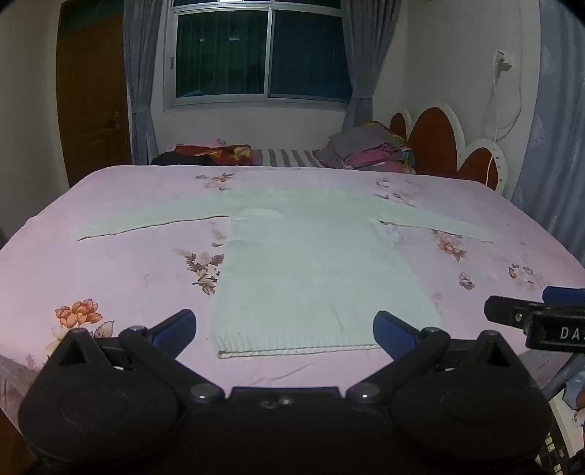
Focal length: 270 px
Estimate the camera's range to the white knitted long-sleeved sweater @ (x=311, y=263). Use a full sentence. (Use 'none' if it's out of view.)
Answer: The camera is separated from the white knitted long-sleeved sweater @ (x=311, y=263) by 50.0 cm.
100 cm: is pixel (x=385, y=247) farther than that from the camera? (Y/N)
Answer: N
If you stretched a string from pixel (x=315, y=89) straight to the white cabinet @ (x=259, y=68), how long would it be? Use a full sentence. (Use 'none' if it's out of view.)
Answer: none
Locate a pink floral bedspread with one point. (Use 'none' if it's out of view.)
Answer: (x=110, y=270)
